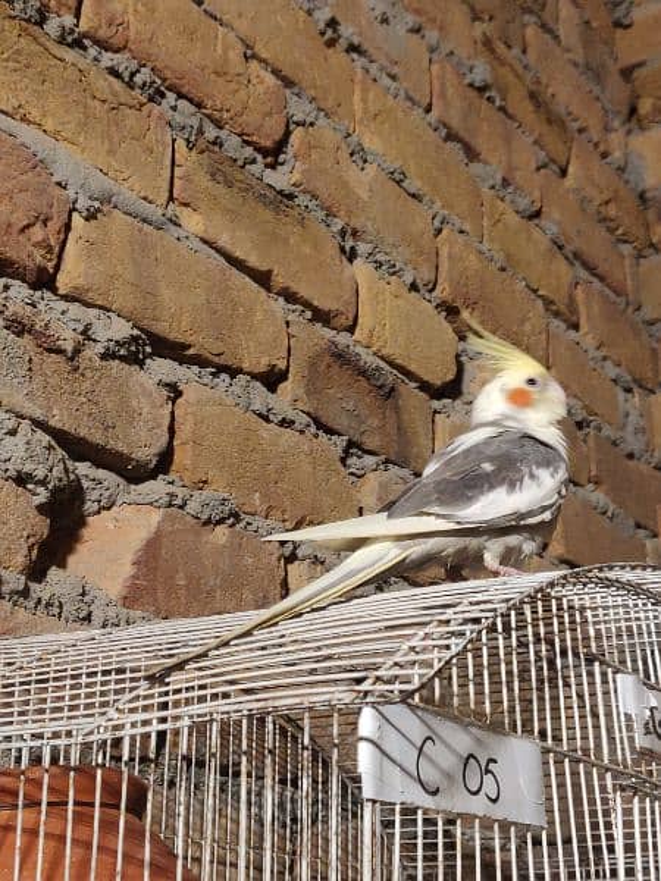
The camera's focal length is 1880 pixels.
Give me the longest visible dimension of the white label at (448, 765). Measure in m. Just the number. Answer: 0.09
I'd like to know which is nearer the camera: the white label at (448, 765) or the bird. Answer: white label
